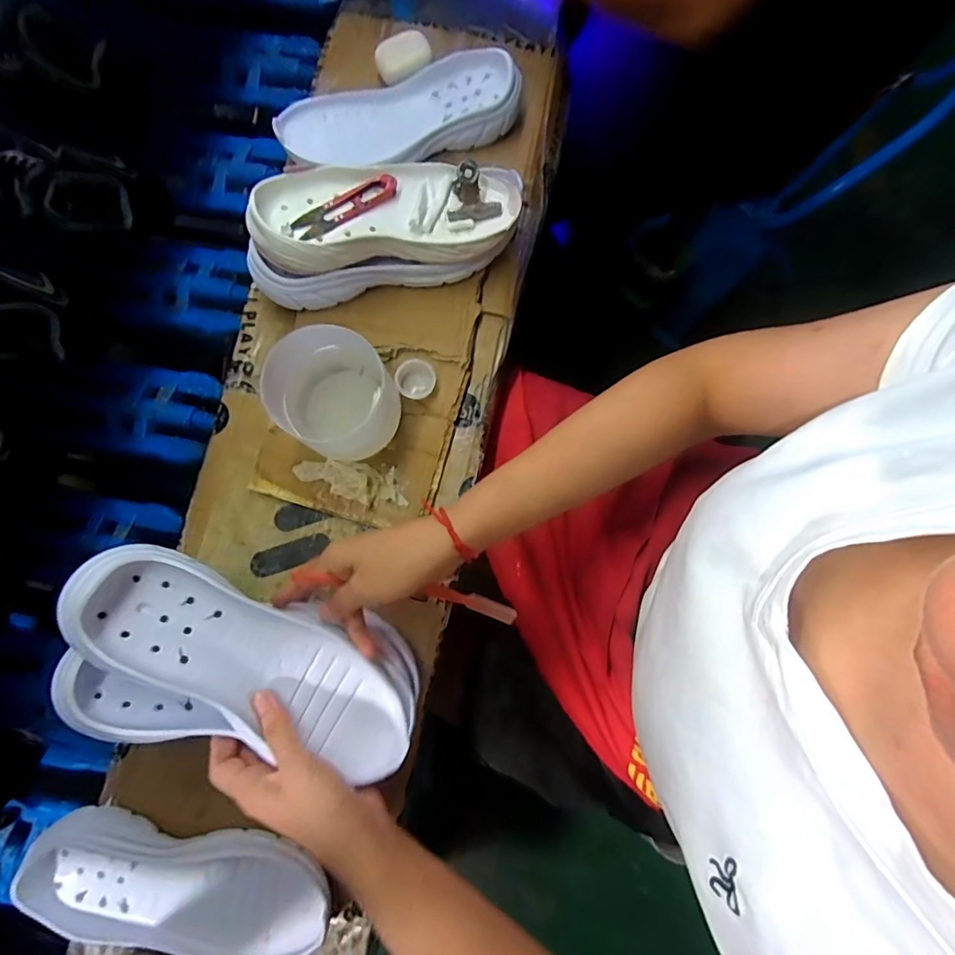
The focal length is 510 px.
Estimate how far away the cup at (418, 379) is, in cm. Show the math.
Opposite edges: (415, 357), (415, 401)
Physical size ≈ 4.0 cm
Size in the image = 401 - 357 = 44 px
Depth = focal length · physical size / size in the image = 510 · 4.0 / 44 = 46.4 cm
